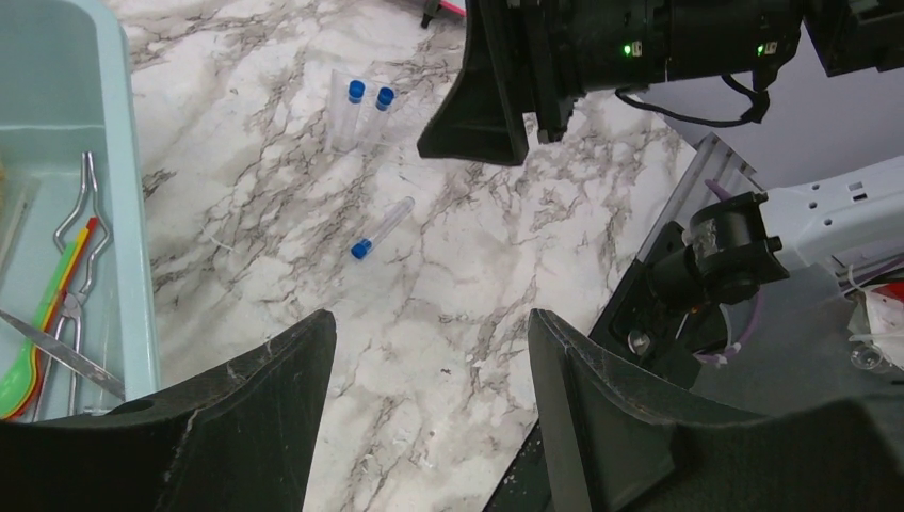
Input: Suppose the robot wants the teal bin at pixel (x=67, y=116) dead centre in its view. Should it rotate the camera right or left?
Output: left
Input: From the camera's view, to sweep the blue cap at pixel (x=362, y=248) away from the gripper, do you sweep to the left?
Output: yes
